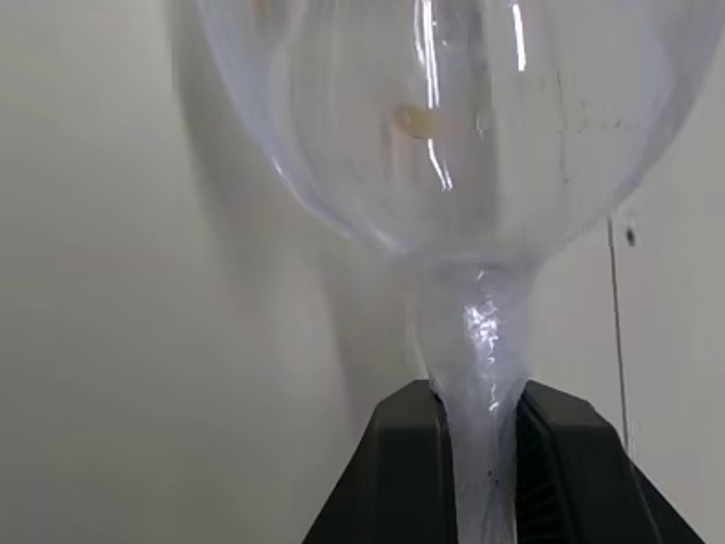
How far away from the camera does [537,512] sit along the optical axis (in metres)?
0.073

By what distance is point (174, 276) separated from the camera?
0.388ft

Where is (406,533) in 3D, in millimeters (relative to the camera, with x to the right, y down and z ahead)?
(4, 24, 62)

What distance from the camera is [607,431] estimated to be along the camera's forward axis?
0.075m

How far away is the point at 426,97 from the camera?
0.396 feet

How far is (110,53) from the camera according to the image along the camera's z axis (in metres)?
0.116

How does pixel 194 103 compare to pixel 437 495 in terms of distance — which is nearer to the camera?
pixel 437 495

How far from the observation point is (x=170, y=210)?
0.390ft

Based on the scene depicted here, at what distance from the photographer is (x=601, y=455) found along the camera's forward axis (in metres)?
0.071

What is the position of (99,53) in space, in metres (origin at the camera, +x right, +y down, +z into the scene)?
(-0.040, -0.033, 0.115)

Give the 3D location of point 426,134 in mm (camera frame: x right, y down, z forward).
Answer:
(11, -22, 120)

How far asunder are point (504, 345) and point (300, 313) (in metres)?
0.048

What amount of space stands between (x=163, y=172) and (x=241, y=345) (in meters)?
0.031

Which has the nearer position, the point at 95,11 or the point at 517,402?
the point at 517,402

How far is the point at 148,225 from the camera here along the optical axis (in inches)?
4.60

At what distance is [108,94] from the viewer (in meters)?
0.116

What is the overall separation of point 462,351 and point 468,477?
0.016 meters

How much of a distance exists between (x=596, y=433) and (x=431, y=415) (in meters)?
0.018

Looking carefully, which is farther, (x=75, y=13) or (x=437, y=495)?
(x=75, y=13)

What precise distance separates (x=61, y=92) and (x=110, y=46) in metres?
0.011
